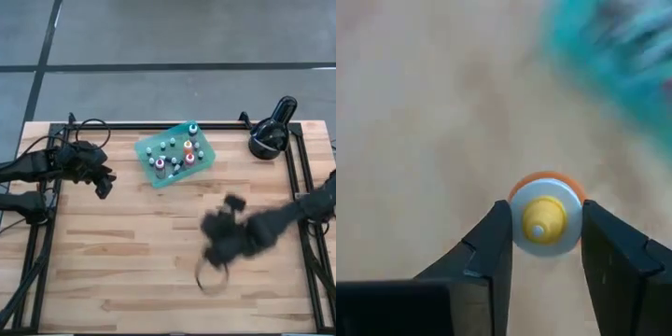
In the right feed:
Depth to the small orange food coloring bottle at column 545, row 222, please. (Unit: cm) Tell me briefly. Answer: 9.4 centimetres.
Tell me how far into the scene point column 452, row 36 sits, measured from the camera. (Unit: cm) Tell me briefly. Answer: Depth: 30.8 centimetres.
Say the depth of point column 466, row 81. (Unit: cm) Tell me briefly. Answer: 29.8 centimetres or so.
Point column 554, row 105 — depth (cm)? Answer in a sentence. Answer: I'd estimate 31.6 centimetres.
